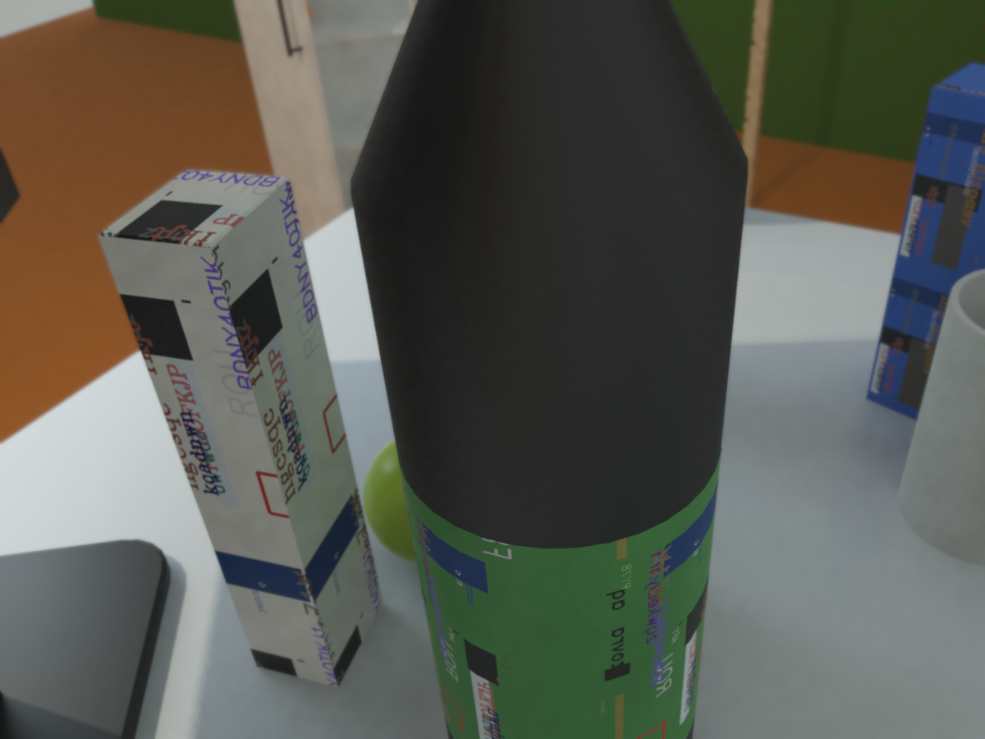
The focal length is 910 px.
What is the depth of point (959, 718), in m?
0.34
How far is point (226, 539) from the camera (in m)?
0.33
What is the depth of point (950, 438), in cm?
37.4
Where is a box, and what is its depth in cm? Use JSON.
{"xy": [252, 410], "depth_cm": 28.5}
